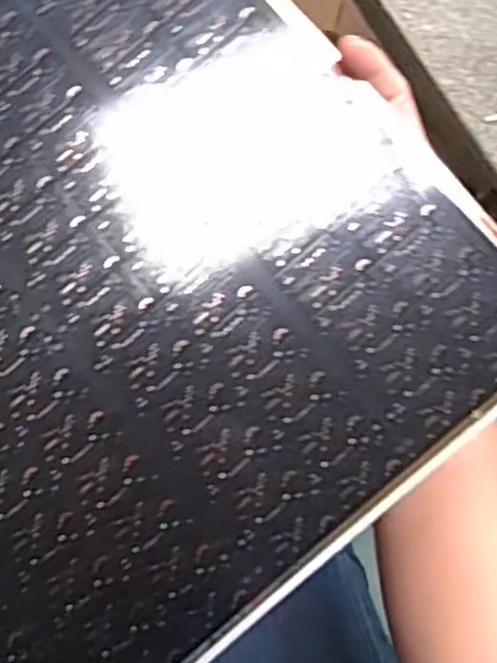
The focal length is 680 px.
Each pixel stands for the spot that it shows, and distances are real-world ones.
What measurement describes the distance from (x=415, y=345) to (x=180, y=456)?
0.113 m

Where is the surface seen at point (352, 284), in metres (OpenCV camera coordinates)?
(0.043, -0.022, 0.314)

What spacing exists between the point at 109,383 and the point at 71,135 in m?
0.114

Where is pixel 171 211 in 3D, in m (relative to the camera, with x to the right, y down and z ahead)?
(-0.036, -0.055, 0.304)

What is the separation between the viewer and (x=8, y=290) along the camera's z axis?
294mm

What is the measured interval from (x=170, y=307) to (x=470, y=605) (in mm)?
194

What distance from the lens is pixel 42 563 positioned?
0.298 m

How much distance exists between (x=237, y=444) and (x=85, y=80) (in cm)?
17.7

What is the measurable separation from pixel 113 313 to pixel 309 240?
3.65 inches

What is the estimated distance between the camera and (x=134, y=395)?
0.304 meters

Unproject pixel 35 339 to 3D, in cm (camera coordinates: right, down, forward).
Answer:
(-9.6, 0.3, 29.6)

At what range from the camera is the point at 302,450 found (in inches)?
12.43

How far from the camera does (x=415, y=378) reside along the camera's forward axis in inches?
12.60

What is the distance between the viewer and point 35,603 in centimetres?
29.8

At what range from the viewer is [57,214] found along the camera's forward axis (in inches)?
11.68

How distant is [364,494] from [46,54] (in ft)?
0.793

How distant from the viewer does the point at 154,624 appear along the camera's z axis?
308mm

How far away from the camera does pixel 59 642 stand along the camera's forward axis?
30.0 cm
